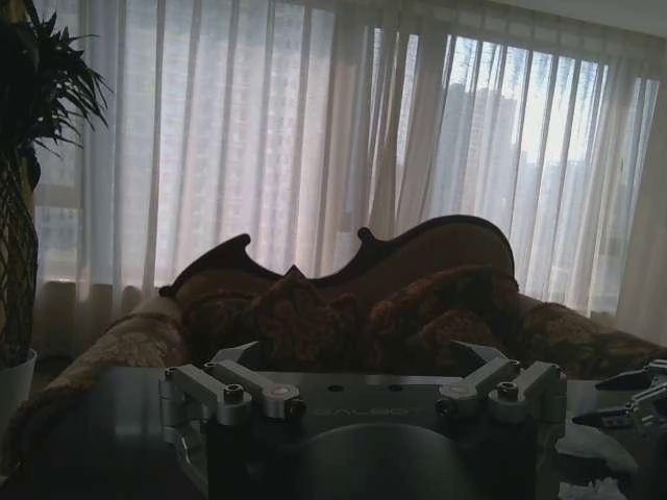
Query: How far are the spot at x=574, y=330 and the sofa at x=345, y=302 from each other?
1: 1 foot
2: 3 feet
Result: 2: 3 feet
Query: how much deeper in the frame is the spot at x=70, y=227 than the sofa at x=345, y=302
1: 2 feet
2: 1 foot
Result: 1: 2 feet
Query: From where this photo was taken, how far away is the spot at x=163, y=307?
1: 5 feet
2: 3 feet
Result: 1: 5 feet
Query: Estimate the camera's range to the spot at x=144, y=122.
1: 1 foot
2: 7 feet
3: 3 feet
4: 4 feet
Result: 2: 7 feet
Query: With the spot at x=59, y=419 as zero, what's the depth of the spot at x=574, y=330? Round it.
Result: 2 feet
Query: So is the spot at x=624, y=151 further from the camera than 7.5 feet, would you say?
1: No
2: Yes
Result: 2: Yes
